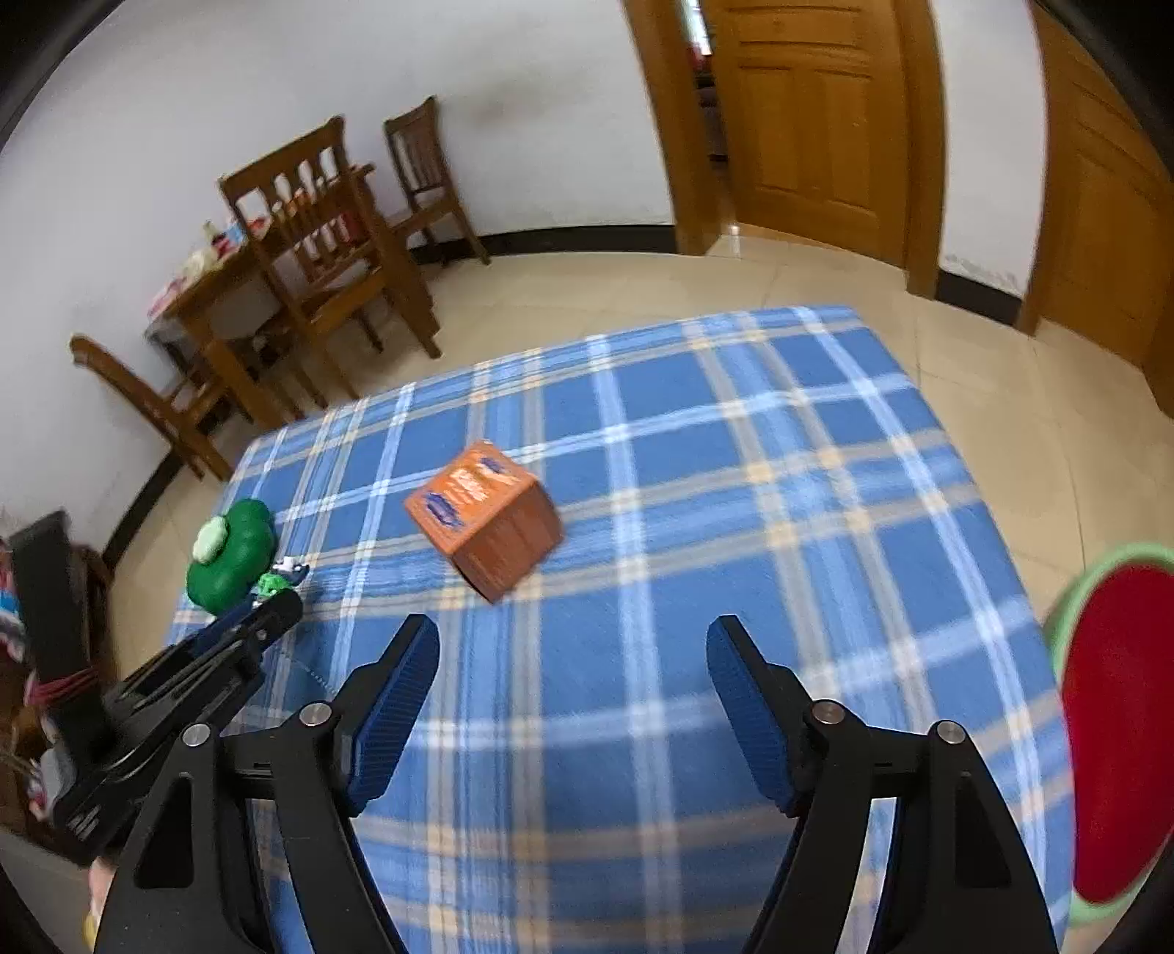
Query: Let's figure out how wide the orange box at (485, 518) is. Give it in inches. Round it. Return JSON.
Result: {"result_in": 2}
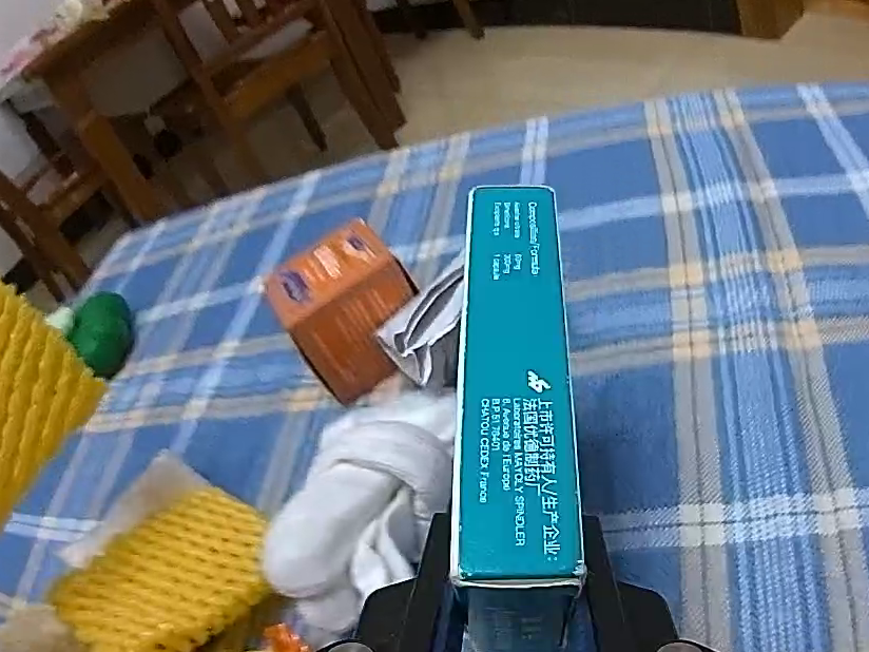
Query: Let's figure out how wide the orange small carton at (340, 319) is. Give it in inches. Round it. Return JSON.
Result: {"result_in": 2}
